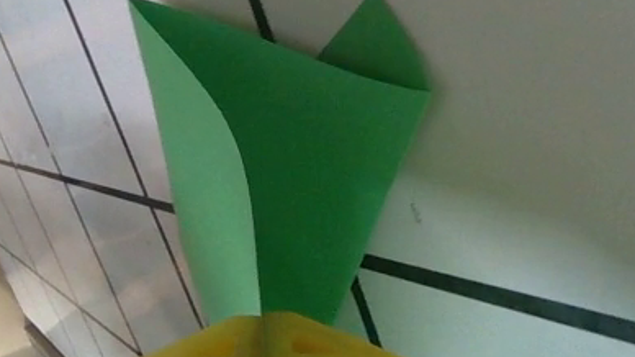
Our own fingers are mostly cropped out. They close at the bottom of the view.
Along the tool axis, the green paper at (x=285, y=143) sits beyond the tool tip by 2 cm.
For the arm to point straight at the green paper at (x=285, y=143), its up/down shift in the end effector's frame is 2 cm up.
